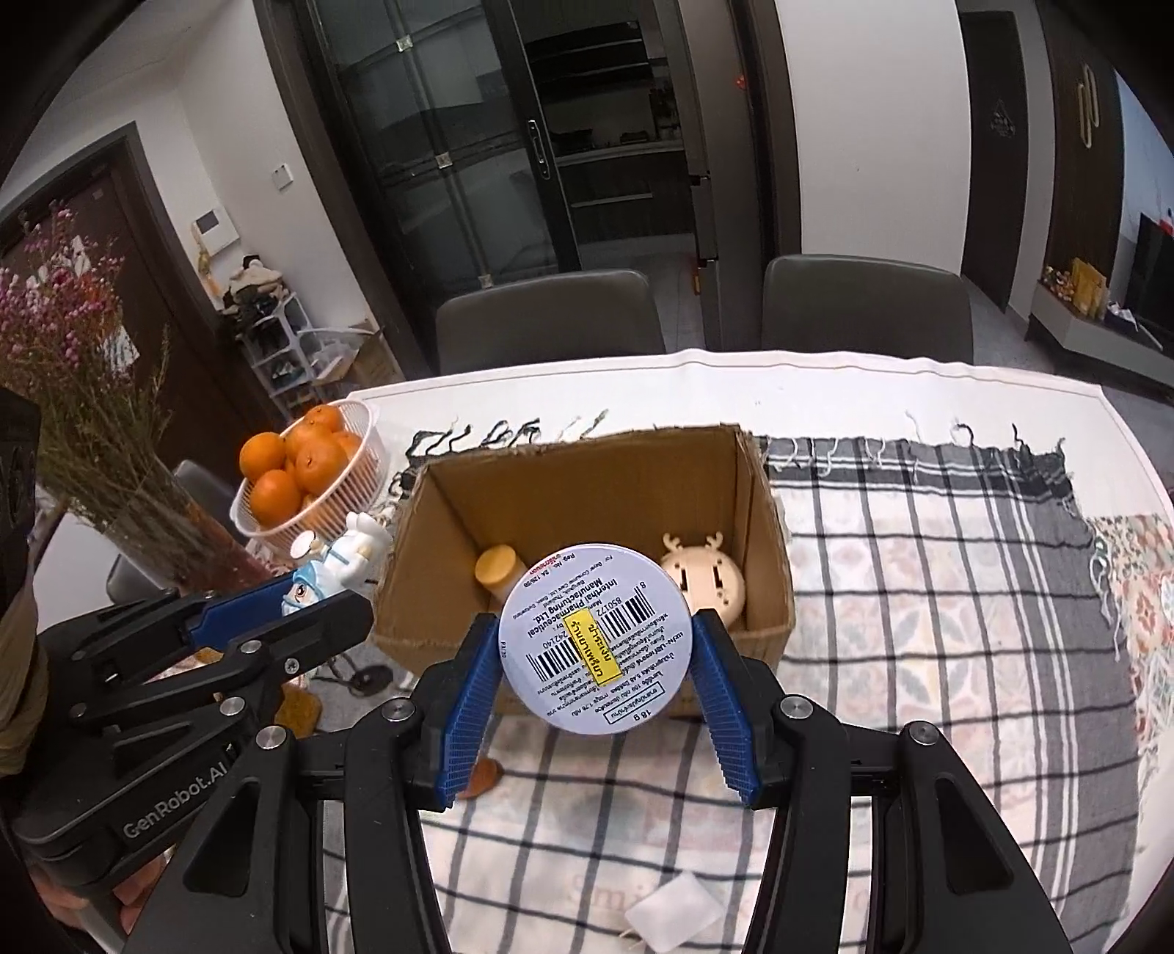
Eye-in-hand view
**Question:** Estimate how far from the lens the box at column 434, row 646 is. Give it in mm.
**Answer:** 221

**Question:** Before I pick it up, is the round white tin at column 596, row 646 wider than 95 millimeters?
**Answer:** no

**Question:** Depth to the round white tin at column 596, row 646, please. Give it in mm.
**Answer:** 105

